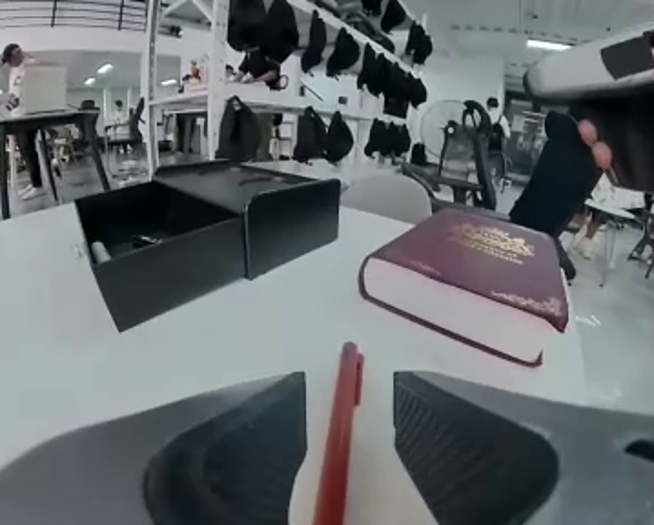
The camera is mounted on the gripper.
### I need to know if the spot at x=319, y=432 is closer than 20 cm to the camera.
Yep

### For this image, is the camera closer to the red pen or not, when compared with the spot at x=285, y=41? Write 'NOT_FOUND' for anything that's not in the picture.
Yep

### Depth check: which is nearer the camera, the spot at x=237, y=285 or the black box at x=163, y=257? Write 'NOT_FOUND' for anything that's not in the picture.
The black box at x=163, y=257

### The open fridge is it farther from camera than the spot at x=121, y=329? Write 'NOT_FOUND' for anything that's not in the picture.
NOT_FOUND

